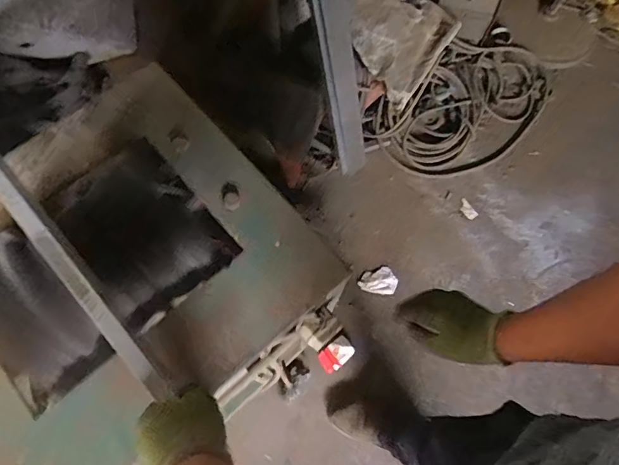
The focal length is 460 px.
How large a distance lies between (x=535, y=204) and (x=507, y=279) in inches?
11.23

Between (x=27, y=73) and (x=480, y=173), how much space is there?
4.729 feet

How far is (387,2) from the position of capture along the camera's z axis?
127.2 centimetres

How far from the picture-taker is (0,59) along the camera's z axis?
4.258ft

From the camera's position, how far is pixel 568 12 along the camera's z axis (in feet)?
5.521

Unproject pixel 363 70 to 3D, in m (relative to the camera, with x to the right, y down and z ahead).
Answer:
(0.157, -0.471, 1.340)

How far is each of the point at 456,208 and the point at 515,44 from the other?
0.681 metres

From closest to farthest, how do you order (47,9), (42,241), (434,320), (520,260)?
(42,241) < (434,320) < (47,9) < (520,260)

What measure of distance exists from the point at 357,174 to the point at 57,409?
3.708 feet

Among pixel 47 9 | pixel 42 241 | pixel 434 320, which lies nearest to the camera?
pixel 42 241

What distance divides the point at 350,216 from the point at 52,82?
3.262ft

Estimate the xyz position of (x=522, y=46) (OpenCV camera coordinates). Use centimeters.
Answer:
(77.5, -67.6, 168.3)

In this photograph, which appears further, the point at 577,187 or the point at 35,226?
the point at 577,187

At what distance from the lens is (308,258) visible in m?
0.683

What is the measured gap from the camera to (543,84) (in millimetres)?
1709

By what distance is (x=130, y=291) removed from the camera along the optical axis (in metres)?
0.662

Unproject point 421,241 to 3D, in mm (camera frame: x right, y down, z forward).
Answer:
(365, 28, 1502)

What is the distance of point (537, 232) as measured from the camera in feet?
4.924

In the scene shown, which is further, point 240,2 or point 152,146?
point 240,2

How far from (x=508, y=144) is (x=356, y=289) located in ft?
2.479

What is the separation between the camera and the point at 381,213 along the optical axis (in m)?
1.517

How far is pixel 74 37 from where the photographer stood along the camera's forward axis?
4.307ft

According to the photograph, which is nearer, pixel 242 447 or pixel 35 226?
pixel 35 226
